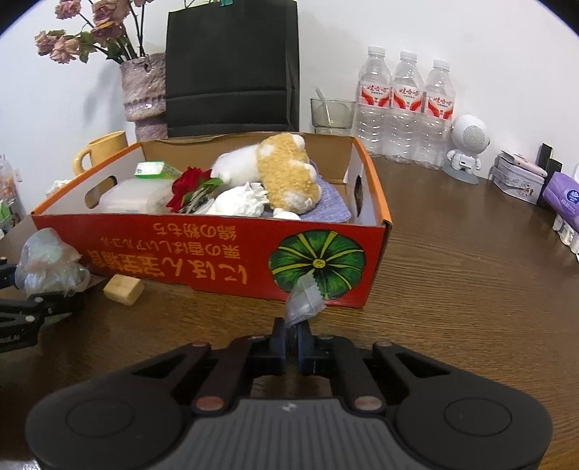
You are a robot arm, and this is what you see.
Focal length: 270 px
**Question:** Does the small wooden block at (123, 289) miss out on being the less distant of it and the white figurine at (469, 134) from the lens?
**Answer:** no

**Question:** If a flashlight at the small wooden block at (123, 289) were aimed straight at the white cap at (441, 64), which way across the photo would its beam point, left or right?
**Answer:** right

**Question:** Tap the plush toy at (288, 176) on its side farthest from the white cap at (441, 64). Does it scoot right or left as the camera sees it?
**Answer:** right

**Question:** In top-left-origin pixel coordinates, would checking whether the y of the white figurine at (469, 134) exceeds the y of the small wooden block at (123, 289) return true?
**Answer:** no

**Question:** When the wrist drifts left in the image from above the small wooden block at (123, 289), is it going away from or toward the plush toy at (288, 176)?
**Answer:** away from

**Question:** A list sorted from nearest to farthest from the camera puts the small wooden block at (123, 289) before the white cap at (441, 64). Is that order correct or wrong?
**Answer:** correct

